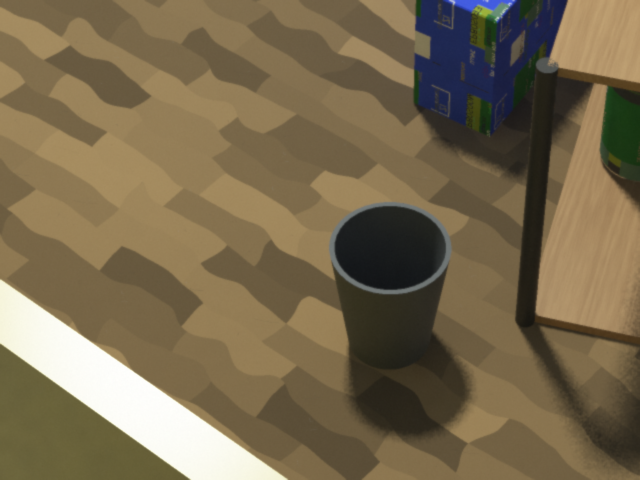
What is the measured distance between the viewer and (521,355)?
130.0cm

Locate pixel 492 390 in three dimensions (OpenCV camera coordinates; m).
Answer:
(0.102, 0.089, 1.283)

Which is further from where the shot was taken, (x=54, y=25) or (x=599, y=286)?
(x=54, y=25)

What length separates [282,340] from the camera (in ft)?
4.300

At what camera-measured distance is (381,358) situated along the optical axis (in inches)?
50.59

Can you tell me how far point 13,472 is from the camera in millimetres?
813

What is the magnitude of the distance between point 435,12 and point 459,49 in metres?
0.029

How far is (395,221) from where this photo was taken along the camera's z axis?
127.7 cm

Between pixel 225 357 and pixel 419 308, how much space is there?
0.130 metres

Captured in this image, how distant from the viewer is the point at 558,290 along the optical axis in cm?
132.5

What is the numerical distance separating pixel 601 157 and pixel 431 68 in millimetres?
123

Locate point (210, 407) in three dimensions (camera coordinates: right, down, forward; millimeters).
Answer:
(-64, 98, 1278)

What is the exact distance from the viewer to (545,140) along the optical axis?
46.96 inches

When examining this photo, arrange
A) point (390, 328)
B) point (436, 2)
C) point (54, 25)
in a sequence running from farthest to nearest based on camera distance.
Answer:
point (54, 25)
point (436, 2)
point (390, 328)

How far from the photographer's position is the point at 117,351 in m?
1.307

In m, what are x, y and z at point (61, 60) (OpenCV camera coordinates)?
(-0.175, -0.121, 1.473)

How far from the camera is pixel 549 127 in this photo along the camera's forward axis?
1186 mm

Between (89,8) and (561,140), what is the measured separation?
13.48 inches

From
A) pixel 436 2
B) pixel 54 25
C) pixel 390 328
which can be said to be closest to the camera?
pixel 390 328

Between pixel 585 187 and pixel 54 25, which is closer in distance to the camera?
pixel 585 187

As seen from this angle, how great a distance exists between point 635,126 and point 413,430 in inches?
9.49

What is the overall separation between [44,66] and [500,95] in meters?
0.310
